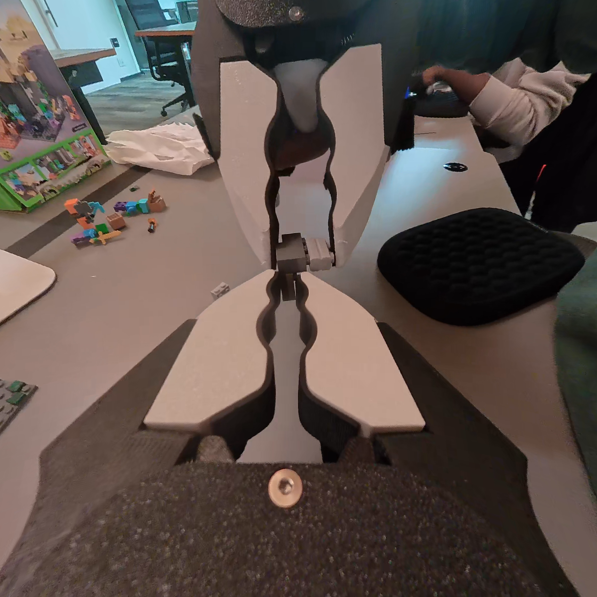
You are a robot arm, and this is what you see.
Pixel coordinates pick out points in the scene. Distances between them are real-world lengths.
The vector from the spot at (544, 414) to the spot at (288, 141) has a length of 24.4 cm.
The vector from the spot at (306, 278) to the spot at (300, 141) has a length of 10.5 cm.
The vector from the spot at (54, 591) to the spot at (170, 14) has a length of 691.2 cm.
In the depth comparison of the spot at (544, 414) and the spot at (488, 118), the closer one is the spot at (544, 414).
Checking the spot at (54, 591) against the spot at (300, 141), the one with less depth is the spot at (54, 591).
